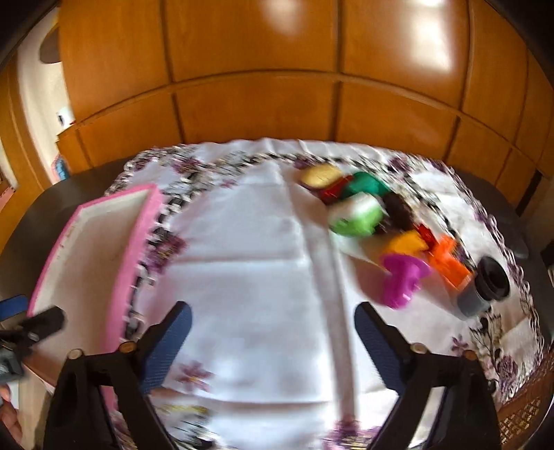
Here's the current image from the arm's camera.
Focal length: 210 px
The straight-line distance between the point at (x=158, y=397) and the embroidered white tablecloth seen at (x=249, y=262) is 16 cm.
The straight-line distance between the point at (x=261, y=186) and the point at (x=239, y=109) is 26 cm.
The straight-line distance between the point at (x=374, y=84) and the point at (x=328, y=181) is 32 cm.
The straight-line distance between the point at (x=393, y=320) and the point at (x=187, y=237) is 25 cm.
